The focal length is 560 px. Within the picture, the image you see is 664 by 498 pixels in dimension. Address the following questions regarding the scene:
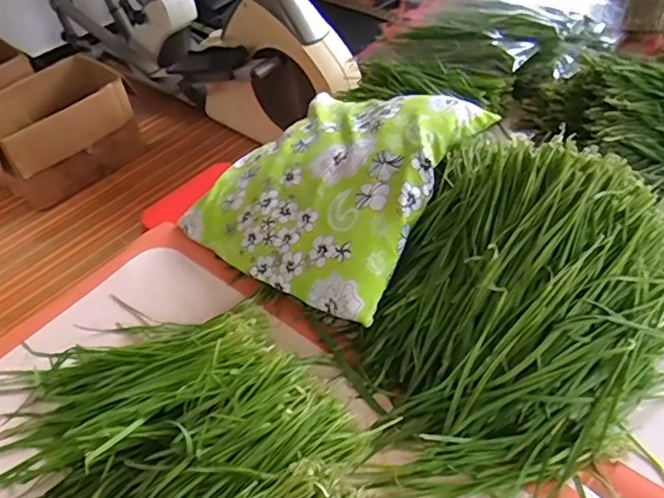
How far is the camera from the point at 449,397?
64.5cm

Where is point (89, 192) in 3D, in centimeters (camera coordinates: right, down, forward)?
(-86.3, -20.0, 198.5)

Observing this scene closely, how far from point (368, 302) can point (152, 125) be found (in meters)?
1.77

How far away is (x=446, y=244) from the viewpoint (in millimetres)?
680

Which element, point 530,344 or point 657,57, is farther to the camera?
point 657,57

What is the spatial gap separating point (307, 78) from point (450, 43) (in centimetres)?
70.6

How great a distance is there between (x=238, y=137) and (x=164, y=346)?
5.425 feet

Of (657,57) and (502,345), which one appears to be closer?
(502,345)

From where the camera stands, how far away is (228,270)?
0.82m

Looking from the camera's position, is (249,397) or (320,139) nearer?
(249,397)

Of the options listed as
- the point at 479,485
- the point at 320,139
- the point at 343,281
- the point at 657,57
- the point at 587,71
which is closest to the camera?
the point at 479,485

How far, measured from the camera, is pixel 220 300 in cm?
79.1

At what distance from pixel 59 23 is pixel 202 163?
110.7 cm

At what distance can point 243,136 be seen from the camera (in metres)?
2.24

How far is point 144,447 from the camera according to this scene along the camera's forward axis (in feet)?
2.01

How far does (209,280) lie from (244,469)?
32.2 centimetres

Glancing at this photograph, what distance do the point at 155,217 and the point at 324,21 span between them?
0.86 m

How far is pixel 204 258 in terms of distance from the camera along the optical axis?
33.16 inches

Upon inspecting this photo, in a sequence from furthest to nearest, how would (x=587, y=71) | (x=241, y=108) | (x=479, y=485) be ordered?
(x=241, y=108), (x=587, y=71), (x=479, y=485)

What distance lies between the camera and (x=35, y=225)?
1915mm

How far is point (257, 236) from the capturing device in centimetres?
77.4

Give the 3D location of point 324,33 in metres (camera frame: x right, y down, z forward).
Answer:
(-0.024, -0.664, 1.735)

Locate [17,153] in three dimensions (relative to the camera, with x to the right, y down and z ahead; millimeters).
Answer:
(-1028, -313, 1817)
